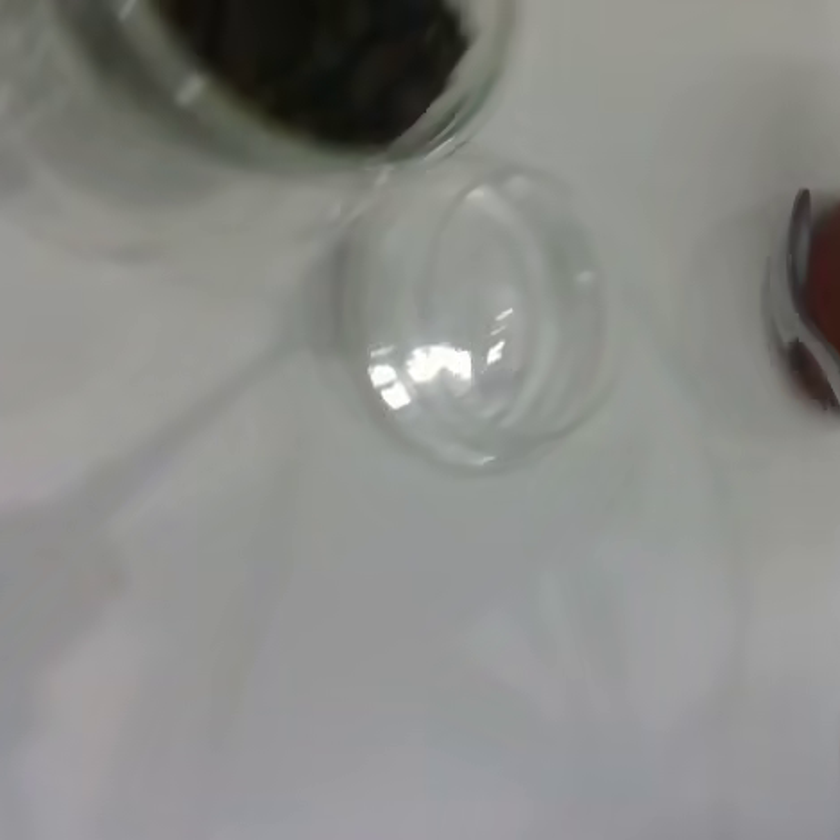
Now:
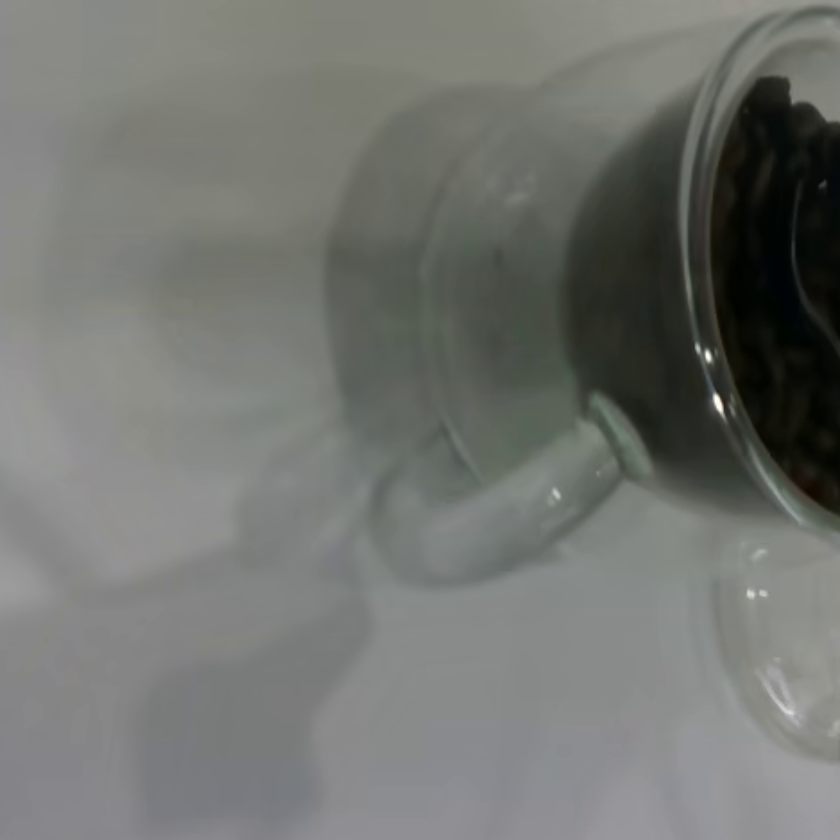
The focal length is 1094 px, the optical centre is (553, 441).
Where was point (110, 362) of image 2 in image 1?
out of view
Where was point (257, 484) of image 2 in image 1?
out of view
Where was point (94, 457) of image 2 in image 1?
out of view
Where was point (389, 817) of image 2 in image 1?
out of view
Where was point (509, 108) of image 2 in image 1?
out of view
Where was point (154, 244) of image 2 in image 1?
out of view
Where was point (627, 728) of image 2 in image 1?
[255, 432]
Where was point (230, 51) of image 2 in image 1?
out of view
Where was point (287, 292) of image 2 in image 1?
out of view
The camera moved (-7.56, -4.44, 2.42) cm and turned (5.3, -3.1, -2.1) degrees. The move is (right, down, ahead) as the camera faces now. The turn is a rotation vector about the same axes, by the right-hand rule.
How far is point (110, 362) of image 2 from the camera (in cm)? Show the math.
Match in image 1: out of view, so can't triangulate
Estimated depth ≈ 17.9 cm
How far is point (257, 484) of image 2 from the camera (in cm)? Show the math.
Match in image 1: out of view, so can't triangulate
Estimated depth ≈ 19.5 cm
